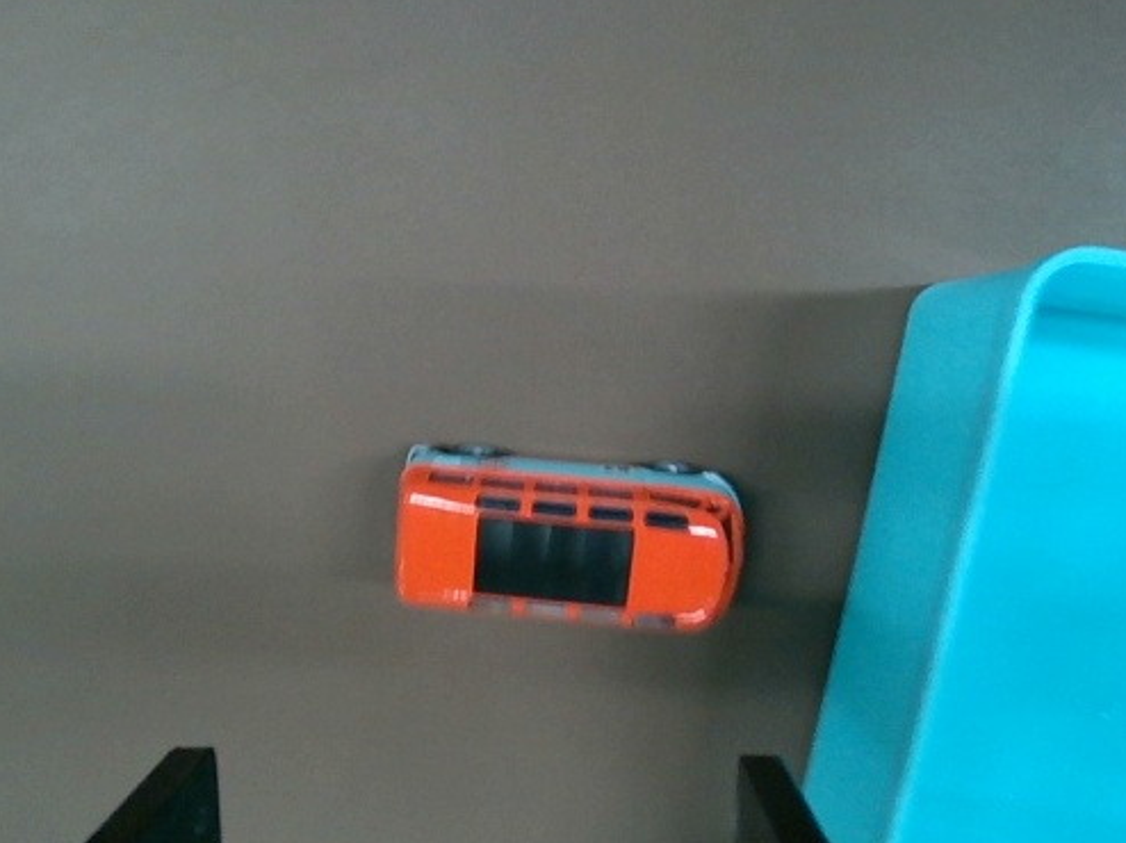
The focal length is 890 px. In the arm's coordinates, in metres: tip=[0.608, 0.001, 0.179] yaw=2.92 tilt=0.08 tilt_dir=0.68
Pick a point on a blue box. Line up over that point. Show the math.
Blue box: at (1042, 732)
Where the gripper would land: (525, 564)
Error right in the picture: about 0.203 m
Error up in the picture: about -0.087 m
Picture right, in the arm's axes = (cos(yaw), sin(yaw)) = (cos(2.92), sin(2.92)) = (-0.976, 0.220)
Picture up, in the arm's axes = (-sin(yaw), cos(yaw)) = (-0.220, -0.976)
Move = error right * picture right + error up * picture up = 0.203 * (-0.976, 0.220) + (-0.087) * (-0.220, -0.976) = (-0.179, 0.130) m
New position = tip + move = (0.608, 0.001) + (-0.179, 0.130) = (0.429, 0.131) m
Length of the move = sqrt((-0.179)^2 + 0.130^2) = 0.221 m
Lined up before moving (within 0.02 m)? 0.221 >= 0.02, so no
